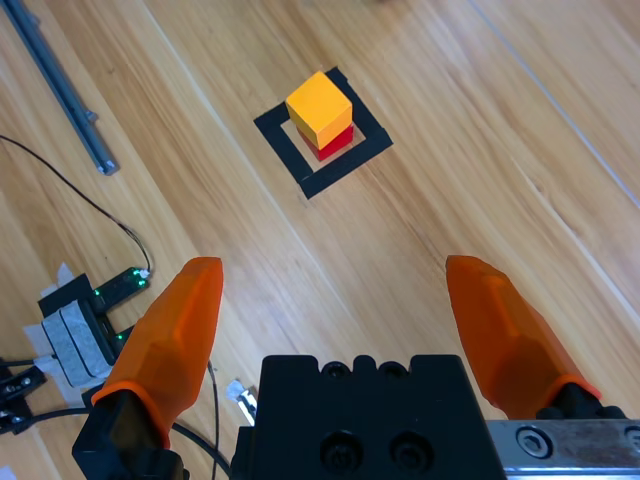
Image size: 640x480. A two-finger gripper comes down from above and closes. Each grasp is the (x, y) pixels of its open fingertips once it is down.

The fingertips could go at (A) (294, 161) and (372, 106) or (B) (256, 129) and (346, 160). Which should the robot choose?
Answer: A

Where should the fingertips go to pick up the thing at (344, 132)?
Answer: [[277, 101], [365, 135]]

